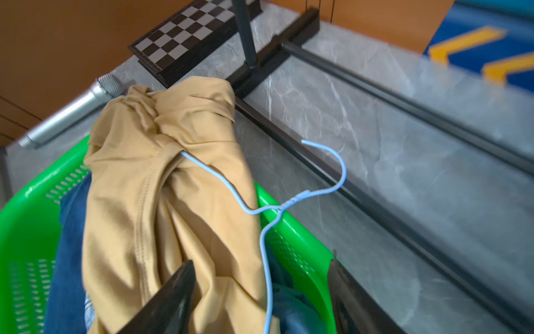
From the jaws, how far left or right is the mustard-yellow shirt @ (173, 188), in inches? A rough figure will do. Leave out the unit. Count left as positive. 4
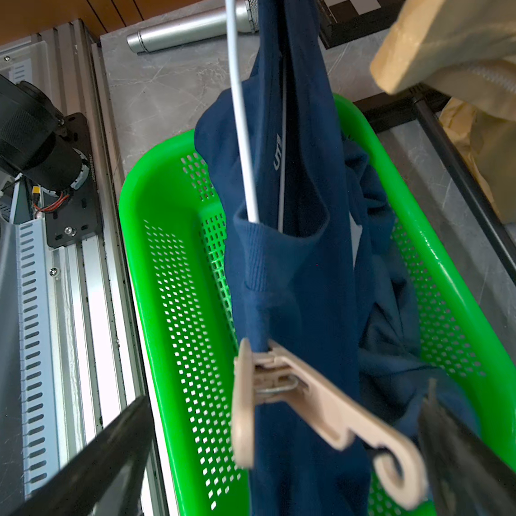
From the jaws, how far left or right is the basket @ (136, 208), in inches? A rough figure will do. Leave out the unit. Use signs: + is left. 6
